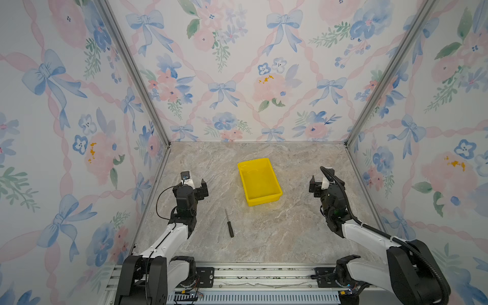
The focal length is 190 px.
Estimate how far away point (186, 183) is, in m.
0.744
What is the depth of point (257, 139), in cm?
124.6
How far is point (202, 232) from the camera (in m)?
0.873
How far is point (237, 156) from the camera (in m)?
1.158
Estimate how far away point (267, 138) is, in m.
1.246
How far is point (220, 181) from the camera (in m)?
1.047
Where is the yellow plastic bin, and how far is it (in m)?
(263, 187), 1.001 m
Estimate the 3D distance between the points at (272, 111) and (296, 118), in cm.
15.5
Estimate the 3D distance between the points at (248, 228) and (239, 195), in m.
0.181
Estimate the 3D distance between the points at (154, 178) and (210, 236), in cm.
51.7
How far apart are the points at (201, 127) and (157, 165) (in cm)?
35.8
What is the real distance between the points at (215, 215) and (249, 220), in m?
0.167
